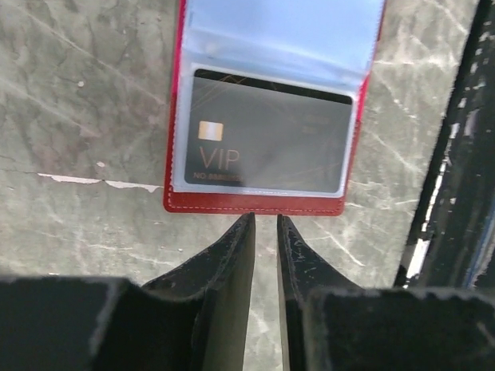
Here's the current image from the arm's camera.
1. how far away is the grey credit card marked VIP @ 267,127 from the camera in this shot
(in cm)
17.4 cm
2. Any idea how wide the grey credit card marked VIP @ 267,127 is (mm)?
54 mm
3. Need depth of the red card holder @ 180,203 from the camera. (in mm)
171 mm
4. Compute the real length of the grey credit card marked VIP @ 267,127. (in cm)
8.4 cm
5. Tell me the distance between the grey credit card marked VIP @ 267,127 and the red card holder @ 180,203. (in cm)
5.8 cm
